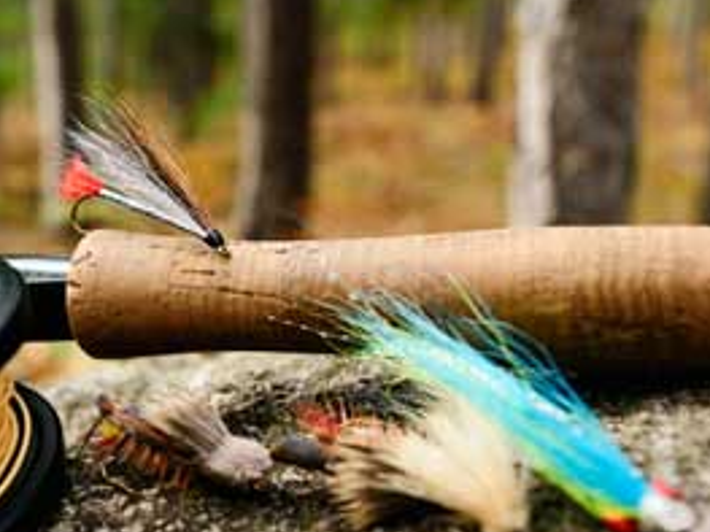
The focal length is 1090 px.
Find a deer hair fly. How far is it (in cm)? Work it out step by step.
Position in the image: (130, 174)
Endpoints: (71, 128), (228, 249)
Size in the image = √((228 − 71)² + (249 − 128)²) = 198 px
Actual size ≈ 3.7 cm
Distance from the camera = focal length × actual size ÷ size in the image = 1090 × 3.7 ÷ 198 = 20.4 cm
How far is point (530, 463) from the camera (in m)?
0.159
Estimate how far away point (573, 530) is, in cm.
15.3
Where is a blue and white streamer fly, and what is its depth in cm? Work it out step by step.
Position in the image: (519, 403)
Endpoints: (360, 295), (689, 530)
Size in the image = √((689 − 360)² + (530 − 295)²) = 404 px
Actual size ≈ 6.2 cm
Distance from the camera = focal length × actual size ÷ size in the image = 1090 × 6.2 ÷ 404 = 16.7 cm
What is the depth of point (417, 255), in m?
0.189
